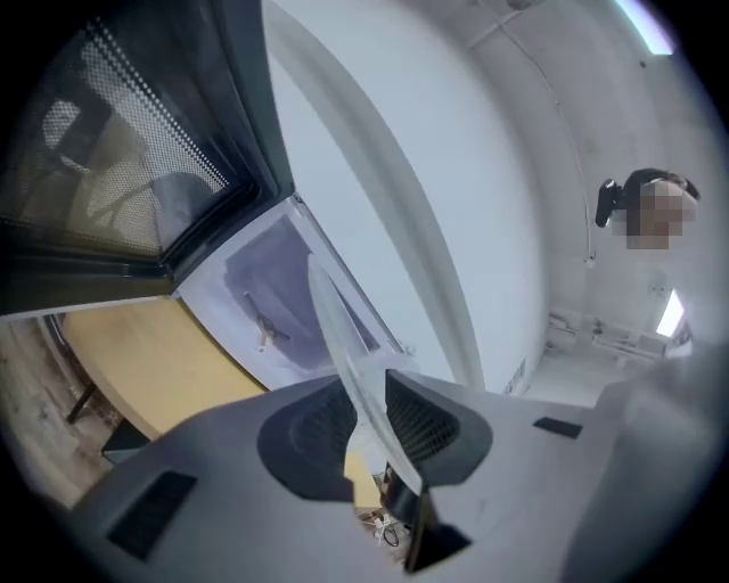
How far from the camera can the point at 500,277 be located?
37.12 inches

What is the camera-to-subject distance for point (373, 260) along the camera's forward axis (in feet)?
2.551

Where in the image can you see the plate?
(338,337)

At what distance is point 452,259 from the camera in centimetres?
74.1

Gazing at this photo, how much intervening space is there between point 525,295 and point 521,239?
1.646 feet

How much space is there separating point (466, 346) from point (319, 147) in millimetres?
1426

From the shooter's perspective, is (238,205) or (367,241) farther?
(367,241)

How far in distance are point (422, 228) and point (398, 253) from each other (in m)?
0.170

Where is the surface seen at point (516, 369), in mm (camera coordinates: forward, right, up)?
(1417, 1620, -878)

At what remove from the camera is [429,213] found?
0.681 metres

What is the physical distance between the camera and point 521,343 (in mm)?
1311

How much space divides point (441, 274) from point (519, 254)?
0.781 m

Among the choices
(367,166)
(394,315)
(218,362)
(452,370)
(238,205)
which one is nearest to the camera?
(238,205)

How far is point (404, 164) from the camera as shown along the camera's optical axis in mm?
609

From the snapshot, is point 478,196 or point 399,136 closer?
point 399,136

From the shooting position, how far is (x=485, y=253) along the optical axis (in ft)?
2.760

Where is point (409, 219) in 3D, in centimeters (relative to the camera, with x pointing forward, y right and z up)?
(80.7, 21.0, 34.7)

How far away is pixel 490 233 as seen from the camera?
839 mm
